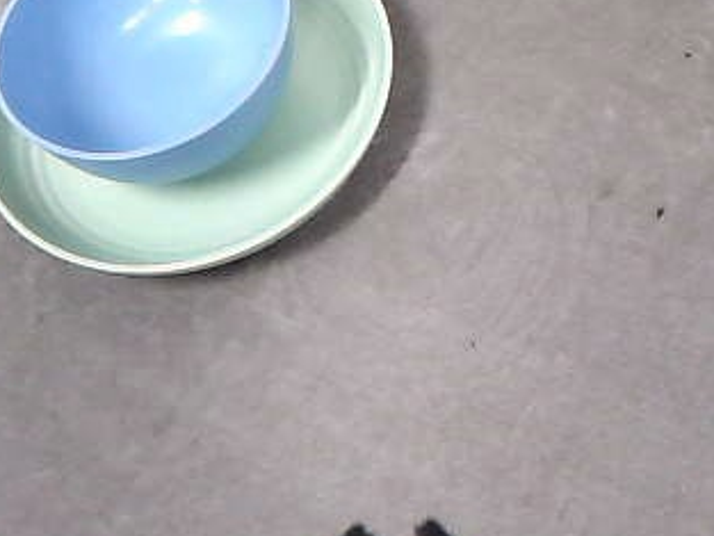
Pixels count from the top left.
### Who's farther from the camera here, the bowl near (x=144, y=39) or pixel (x=445, y=279)? Tell me briefly.
The more distant is the bowl near (x=144, y=39).

### Distance of pixel (x=658, y=7) from the lens? Tell me briefly.
47.6 centimeters.

### From this vantage point, how far off is the plate near (x=327, y=112)? Tell me briefly.
Estimated at 47.1 centimeters.

### I want to know how far pixel (x=21, y=26) is from the camera. Tell me briefly.
Approximately 47.2 centimeters.

